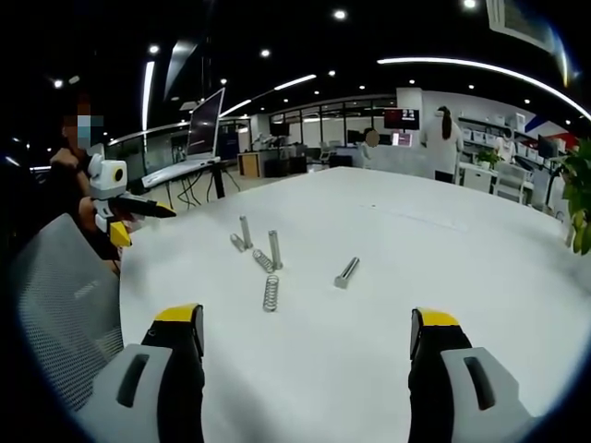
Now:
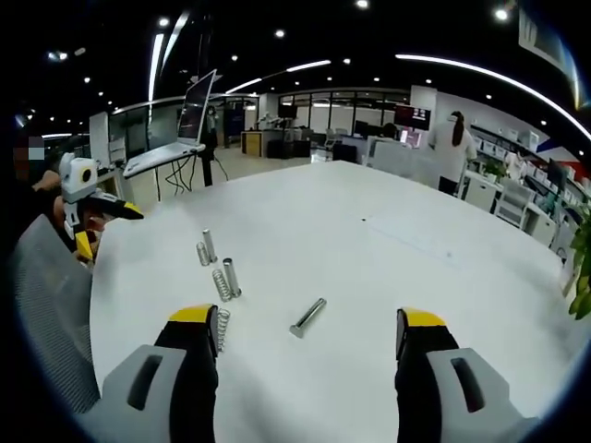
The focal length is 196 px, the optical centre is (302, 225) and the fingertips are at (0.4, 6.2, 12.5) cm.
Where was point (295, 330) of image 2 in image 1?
[339, 282]
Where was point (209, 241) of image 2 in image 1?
[245, 227]
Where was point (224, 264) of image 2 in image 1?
[270, 236]
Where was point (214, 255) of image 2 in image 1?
[250, 241]
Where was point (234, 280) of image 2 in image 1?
[277, 253]
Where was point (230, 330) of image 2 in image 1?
[279, 294]
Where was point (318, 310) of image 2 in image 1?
[355, 265]
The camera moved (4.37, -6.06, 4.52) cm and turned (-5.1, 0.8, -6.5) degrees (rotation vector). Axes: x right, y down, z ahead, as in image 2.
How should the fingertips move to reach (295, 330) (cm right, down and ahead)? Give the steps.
Same point in image 1: (339, 282)
Lens distortion: too large to triangulate
Depth by eye ≈ 19.4 cm
Right of the camera ≈ -0.8 cm
Down from the camera ≈ 11.6 cm
From the fingertips = (right, down, depth) - fingertips = (-0.8, 11.6, 19.4) - (0.4, 6.2, 12.5) = (-1.2, 5.4, 6.9) cm
Between the fingers? no
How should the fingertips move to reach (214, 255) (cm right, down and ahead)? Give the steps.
Same point in image 1: (250, 241)
Lens distortion: small
With the camera's turn undone = (250, 241) rotated by (5.1, -0.8, 6.5) degrees = (247, 217)
Parallax in y = 217 - 255 = -38 px
Pixels from centre = 217 - 225 = -8 px
Depth = (focal length · move down - pixels from centre · move ahead) / parallax = (196 · (-6.06) - (-8) · 4.52) / (-38) = (-1187.76 - (-36.16)) / (-38) = -1151.6 / (-38) = 30.3 cm
Right of the camera ≈ -14.8 cm
Down from the camera ≈ 5.0 cm
From the fingertips = (right, down, depth) - fingertips = (-14.8, 5.0, 30.3) - (0.4, 6.2, 12.5) = (-15.2, -1.2, 17.8) cm
Between the fingers? no
